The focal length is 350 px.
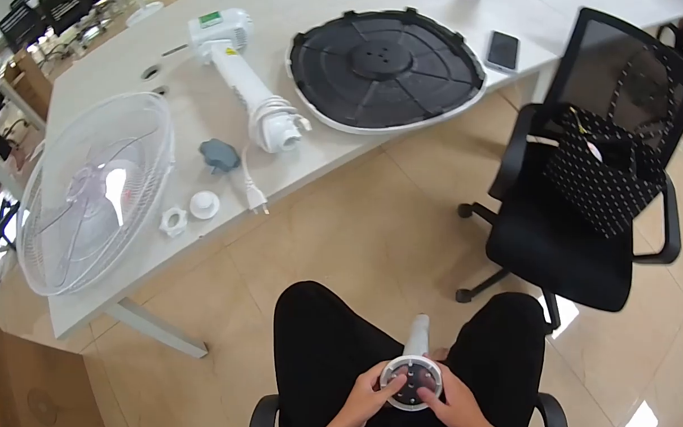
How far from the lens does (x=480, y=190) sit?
1.393 m

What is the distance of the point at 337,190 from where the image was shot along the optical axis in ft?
4.581

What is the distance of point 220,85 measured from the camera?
0.720 m

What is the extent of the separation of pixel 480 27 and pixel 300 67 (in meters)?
0.502

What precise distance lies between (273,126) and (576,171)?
76.8cm

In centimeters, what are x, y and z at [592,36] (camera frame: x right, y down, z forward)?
(68.6, -51.6, 68.7)

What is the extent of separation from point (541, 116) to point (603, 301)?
0.579 meters

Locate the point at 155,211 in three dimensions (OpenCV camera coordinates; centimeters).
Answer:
(-33.0, -0.5, 54.9)

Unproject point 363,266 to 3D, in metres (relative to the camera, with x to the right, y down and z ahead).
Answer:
(0.081, 0.202, 1.312)

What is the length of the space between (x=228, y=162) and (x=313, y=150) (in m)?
0.150

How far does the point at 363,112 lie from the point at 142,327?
107.0 cm

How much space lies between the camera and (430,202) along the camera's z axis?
1381 mm

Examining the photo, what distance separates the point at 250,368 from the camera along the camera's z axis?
3.769ft

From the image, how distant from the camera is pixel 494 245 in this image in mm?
867

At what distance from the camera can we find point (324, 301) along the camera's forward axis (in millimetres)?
634

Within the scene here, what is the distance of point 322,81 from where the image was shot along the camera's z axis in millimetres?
672

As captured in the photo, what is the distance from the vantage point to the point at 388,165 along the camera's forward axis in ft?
4.713

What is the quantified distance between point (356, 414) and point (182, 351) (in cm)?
99.6
